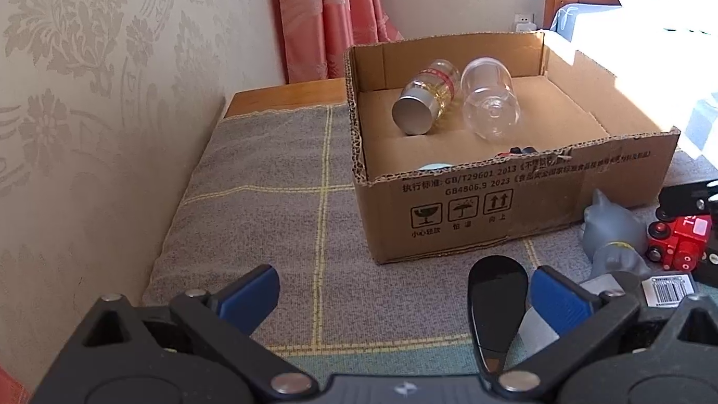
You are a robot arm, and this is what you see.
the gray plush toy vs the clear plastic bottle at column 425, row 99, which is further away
the clear plastic bottle

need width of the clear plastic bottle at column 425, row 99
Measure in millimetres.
Looks like 42 mm.

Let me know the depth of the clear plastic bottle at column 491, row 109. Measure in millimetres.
Estimated at 348 mm.

